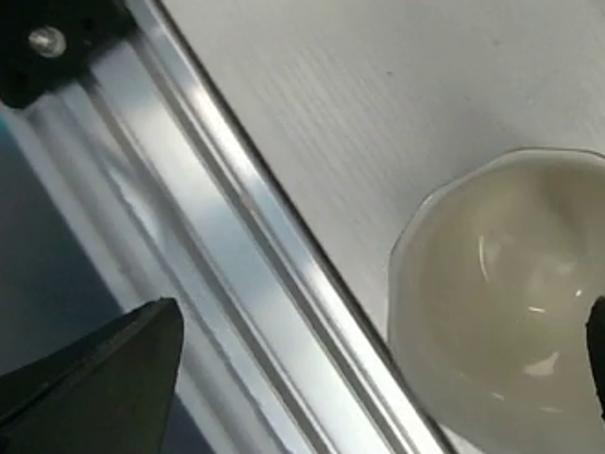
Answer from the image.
Query: How far into the scene is the spot at (243, 364), counting from the camera? Answer in centimeters. Answer in JSON.
Result: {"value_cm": 32.4}
Query: How far into the scene is the spot at (587, 265), counting from the camera? Answer in centimeters. Answer in JSON.
Result: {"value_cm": 26.9}
Query: How far into the scene is the spot at (43, 239), counting from the camera? Answer in centimeters. Answer in JSON.
Result: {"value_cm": 34.5}
Query: How far into the scene is the spot at (171, 289), counting from the camera? Answer in centimeters. Answer in JSON.
Result: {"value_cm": 33.0}
Query: How far into the scene is the spot at (182, 142), counting from the camera? Answer in centimeters. Answer in JSON.
Result: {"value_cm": 32.2}
